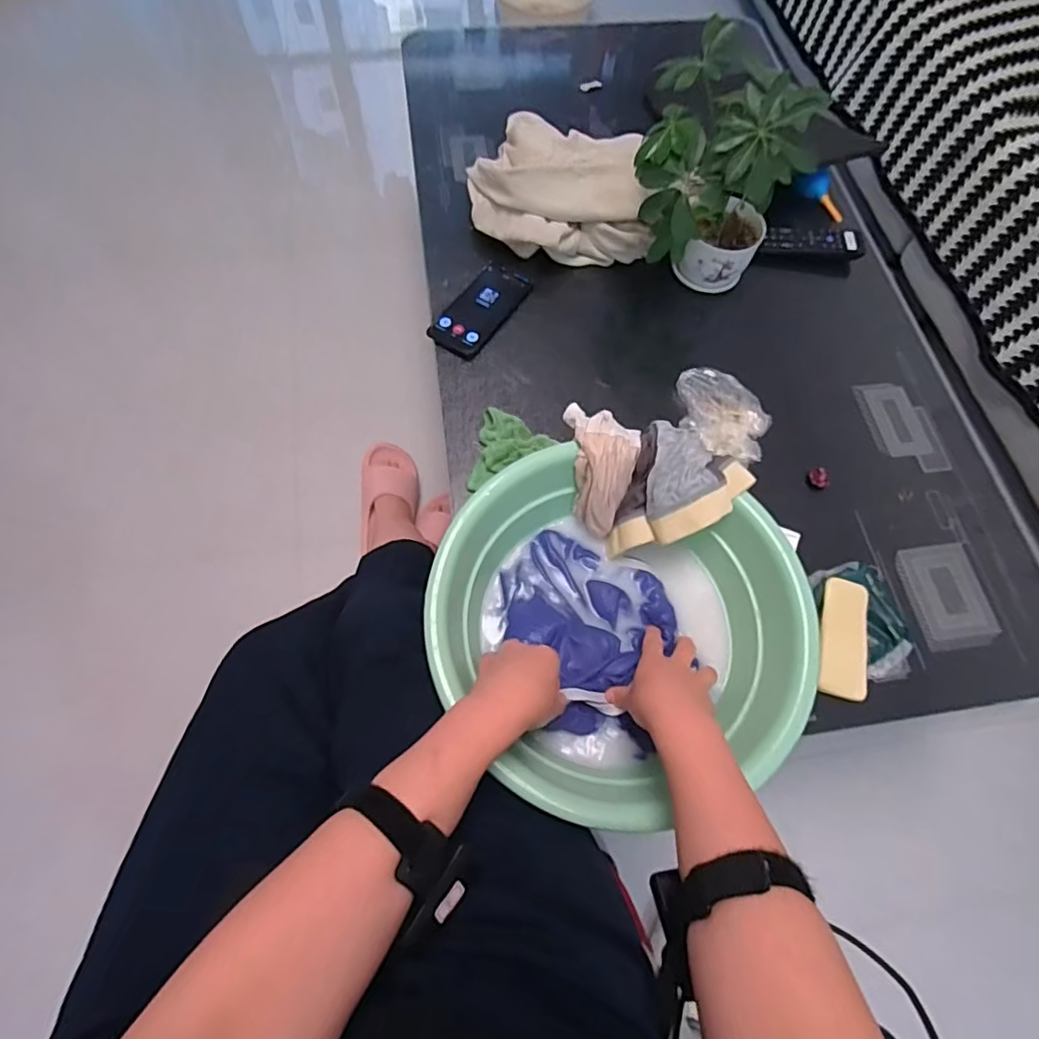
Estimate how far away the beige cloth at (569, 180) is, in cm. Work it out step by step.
Edge pixels: (467, 190), (643, 190)
True size across the line of sight ≈ 25.3 cm
Apparent size = 643 - 467 = 176 px
Focal length ≈ 560 px
Distance = focal length * true size / apparent size = 560 * 25.3 / 176 = 80.5 cm
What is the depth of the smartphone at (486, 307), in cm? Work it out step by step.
Edge pixels: (514, 273), (446, 350)
True size across the line of sight ≈ 14.3 cm
Apparent size = sqrt((514 - 446)^2 + (350 - 273)^2) = 103 px
Distance = focal length * true size / apparent size = 560 * 14.3 / 103 = 77.7 cm
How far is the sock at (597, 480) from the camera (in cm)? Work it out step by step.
Edge pixels: (578, 404), (595, 539)
True size across the line of sight ≈ 14.3 cm
Apparent size = sqrt((595 - 578)^2 + (539 - 404)^2) = 136 px
Distance = focal length * true size / apparent size = 560 * 14.3 / 136 = 58.9 cm
